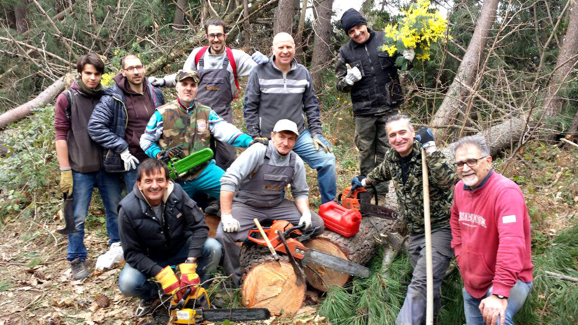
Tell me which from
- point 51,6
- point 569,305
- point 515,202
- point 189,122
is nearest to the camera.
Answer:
point 515,202

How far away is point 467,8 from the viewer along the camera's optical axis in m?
7.21

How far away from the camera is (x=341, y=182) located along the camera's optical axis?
6.42m

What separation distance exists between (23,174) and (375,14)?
22.7ft

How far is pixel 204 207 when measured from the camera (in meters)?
4.91

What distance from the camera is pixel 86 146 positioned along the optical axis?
4.30 m

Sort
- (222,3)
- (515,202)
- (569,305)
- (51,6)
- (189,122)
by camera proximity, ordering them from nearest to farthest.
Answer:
(515,202) < (569,305) < (189,122) < (222,3) < (51,6)

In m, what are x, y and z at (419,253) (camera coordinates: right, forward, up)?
(1.13, 3.71, -0.78)

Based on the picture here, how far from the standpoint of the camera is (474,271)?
9.82 feet

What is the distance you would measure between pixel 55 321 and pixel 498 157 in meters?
6.58

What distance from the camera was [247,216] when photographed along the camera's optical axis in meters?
4.14

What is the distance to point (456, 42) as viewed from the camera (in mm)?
8289

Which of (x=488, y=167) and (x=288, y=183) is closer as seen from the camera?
(x=488, y=167)

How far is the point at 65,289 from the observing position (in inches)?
171

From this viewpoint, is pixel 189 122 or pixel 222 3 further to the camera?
pixel 222 3

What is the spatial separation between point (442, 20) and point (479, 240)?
2.95 meters

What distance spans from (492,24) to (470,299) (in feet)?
18.7

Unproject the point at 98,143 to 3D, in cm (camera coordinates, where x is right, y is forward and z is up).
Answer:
(-192, 432, 19)

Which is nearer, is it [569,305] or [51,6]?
[569,305]

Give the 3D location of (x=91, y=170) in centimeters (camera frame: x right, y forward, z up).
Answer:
(-201, 436, -9)

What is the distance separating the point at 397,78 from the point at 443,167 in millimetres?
2012

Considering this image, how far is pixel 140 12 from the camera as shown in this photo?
9812 mm

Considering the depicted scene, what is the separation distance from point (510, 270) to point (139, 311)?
308cm
